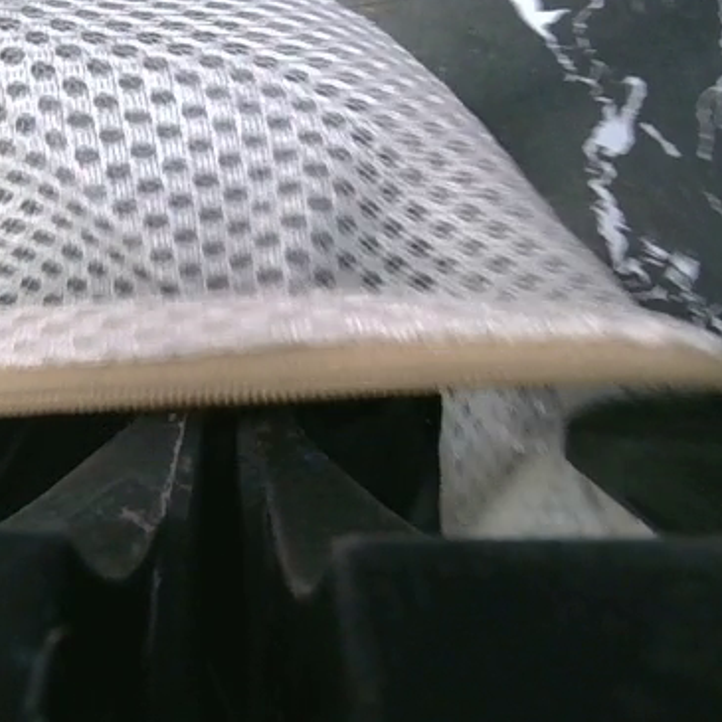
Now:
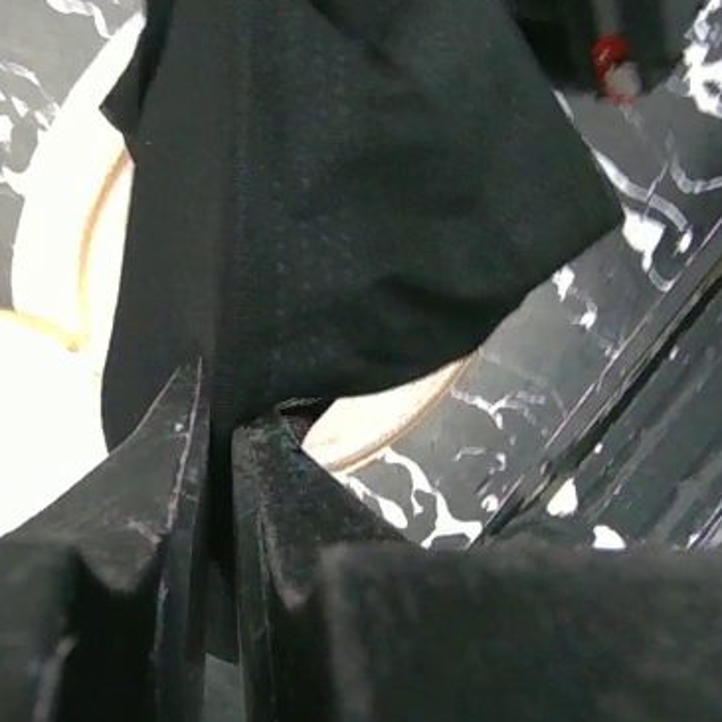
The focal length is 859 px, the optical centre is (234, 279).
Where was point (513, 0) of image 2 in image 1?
out of view
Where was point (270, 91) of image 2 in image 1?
moved
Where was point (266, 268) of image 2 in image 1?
moved
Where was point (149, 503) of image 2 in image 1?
on the gripper
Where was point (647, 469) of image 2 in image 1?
out of view
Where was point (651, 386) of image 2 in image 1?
out of view
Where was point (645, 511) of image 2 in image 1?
out of view
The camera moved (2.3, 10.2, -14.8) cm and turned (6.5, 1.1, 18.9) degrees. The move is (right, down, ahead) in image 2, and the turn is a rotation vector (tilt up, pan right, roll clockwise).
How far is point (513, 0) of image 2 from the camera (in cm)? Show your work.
In image 1: out of view, so can't triangulate
Depth ≈ 22.8 cm
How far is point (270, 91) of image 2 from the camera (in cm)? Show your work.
In image 1: it moved, so can't triangulate
Depth ≈ 13.8 cm
